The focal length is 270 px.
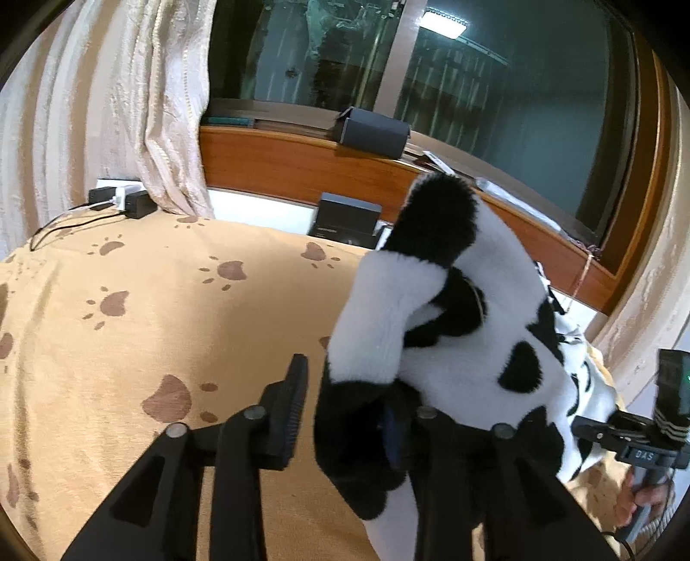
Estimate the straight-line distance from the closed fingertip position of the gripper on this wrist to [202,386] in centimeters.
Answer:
12.3

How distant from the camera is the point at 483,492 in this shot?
0.160ft

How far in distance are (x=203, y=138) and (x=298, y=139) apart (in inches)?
6.91

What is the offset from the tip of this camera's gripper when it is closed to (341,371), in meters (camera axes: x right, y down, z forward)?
(0.000, -0.011, -0.050)

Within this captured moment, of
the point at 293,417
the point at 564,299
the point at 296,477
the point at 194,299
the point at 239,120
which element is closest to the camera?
the point at 293,417

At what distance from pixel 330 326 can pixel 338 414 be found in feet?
0.643

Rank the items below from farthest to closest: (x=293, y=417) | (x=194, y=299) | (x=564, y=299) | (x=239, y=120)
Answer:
(x=564, y=299)
(x=239, y=120)
(x=194, y=299)
(x=293, y=417)

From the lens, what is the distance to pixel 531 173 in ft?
1.545

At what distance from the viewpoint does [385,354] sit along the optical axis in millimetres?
80

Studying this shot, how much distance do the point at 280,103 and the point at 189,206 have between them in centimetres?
28.0

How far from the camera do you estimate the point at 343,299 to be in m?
0.322

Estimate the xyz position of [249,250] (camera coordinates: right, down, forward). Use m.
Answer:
(-0.130, -0.060, 0.361)

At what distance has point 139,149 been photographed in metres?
0.288

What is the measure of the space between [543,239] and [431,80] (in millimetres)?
397

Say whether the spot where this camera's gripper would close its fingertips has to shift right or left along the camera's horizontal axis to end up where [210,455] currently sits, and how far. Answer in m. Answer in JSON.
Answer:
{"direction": "left", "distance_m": 0.039}

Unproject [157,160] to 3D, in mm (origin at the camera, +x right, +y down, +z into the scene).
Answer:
(-303, -219, 320)

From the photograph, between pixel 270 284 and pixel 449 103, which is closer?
pixel 270 284

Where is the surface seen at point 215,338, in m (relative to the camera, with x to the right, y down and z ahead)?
(-0.114, 0.041, 0.220)

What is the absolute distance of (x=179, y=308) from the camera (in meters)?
0.234

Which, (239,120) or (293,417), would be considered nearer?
(293,417)

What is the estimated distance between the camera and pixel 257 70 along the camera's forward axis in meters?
0.413

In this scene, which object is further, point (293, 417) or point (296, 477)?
point (296, 477)

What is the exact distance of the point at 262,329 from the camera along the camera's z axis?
246mm

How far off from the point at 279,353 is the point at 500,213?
0.433m

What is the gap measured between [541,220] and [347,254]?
42.2 centimetres

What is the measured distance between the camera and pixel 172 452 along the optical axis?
0.053 meters

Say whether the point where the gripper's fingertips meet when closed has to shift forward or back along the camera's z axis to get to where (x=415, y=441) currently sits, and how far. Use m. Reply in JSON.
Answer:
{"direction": "back", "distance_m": 0.060}
